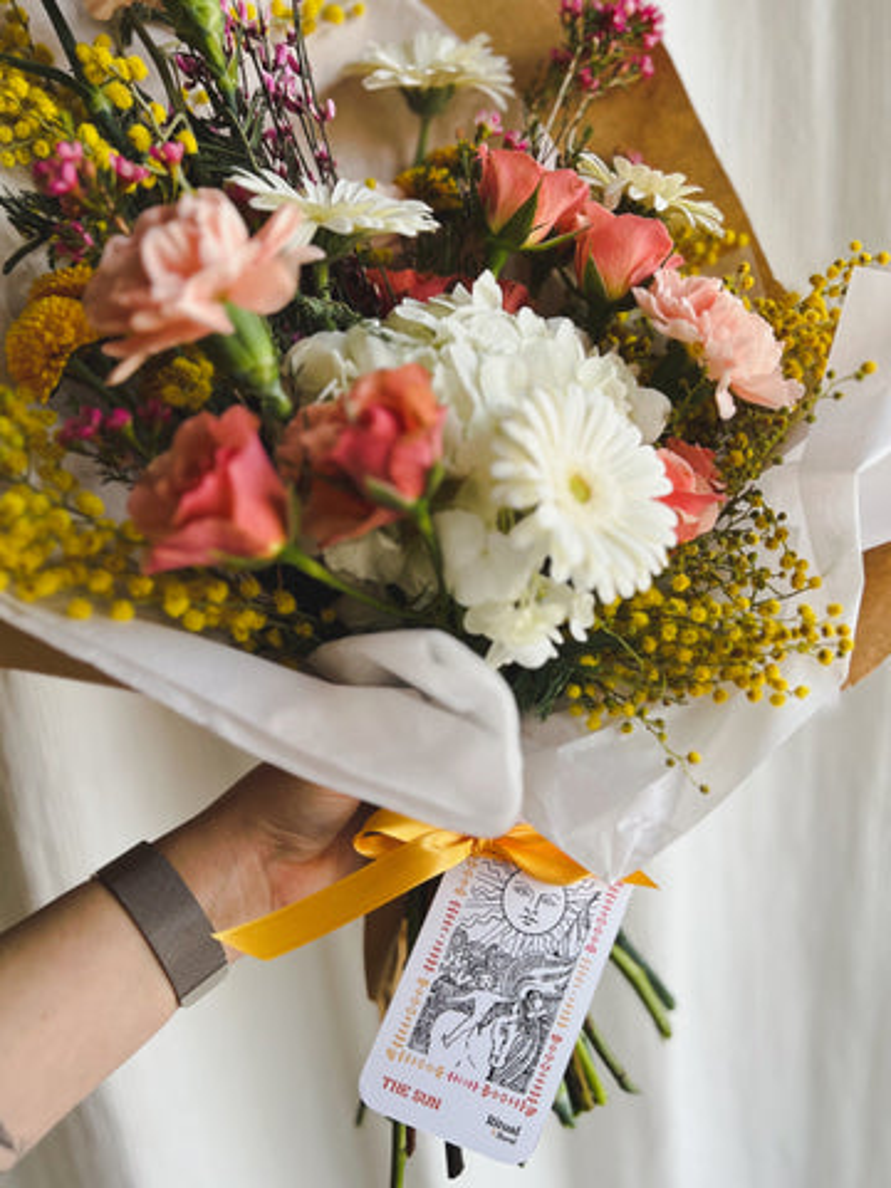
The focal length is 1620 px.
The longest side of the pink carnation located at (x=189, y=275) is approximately 6.4 centimetres.
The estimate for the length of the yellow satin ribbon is 16.5 centimetres.
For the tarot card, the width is 7.0 centimetres.
